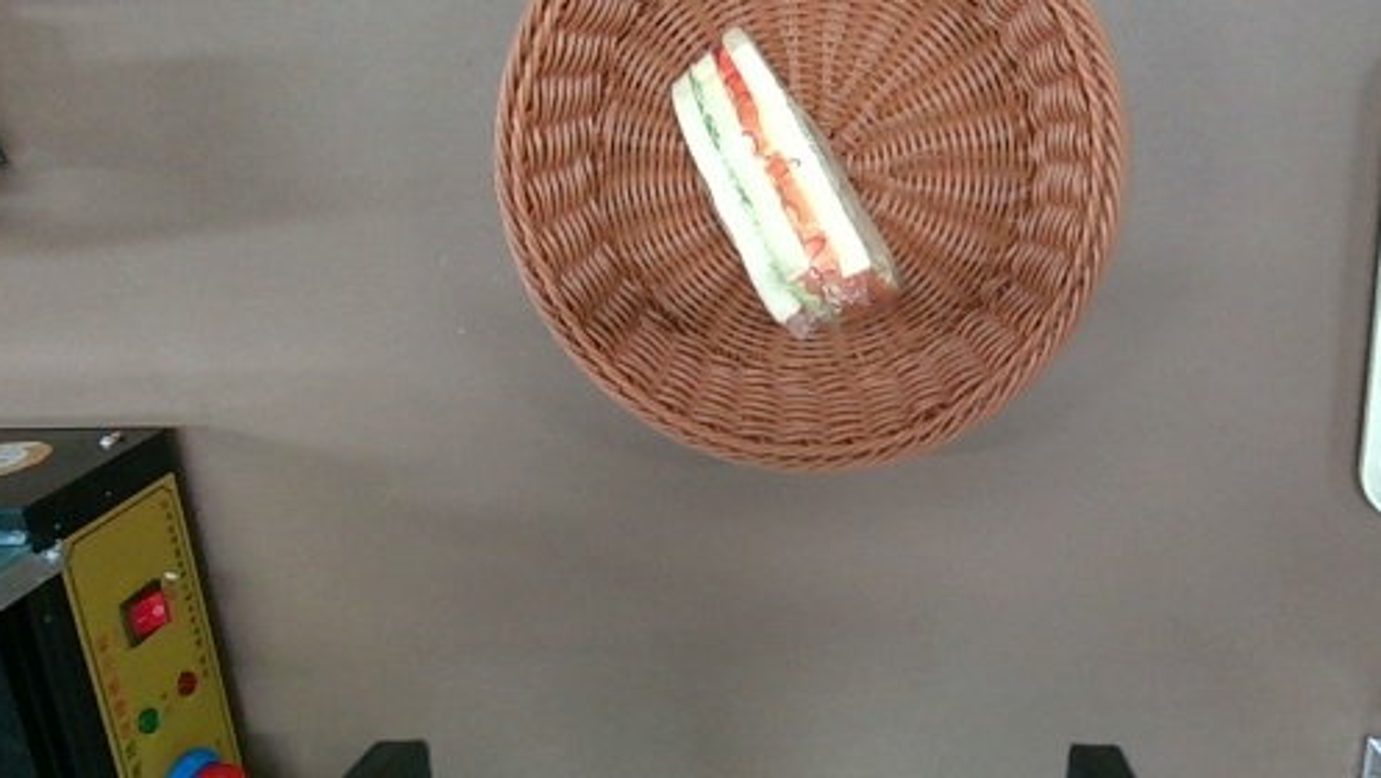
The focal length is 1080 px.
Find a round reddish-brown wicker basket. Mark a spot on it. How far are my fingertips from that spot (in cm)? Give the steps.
Where the fingertips would meet: pixel (758, 759), depth: about 16.3 cm
Round reddish-brown wicker basket: pixel (998, 332), depth: about 54.4 cm
Forward = object depth - fingertip depth = 54.4 - 16.3 = 38.1 cm
Right of the fingertips: about 9.3 cm
Down from the fingertips: about -9.4 cm
Distance = sqrt(forward^2 + right^2 + down^2) = sqrt(38.1^2 + 9.3^2 + (-9.4)^2) = 40.3 cm
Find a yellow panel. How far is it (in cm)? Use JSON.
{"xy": [137, 679], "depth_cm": 56.3}
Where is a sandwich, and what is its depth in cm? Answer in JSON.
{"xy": [779, 184], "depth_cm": 46.2}
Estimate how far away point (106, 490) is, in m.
0.543
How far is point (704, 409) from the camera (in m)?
0.552
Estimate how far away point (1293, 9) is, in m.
0.526
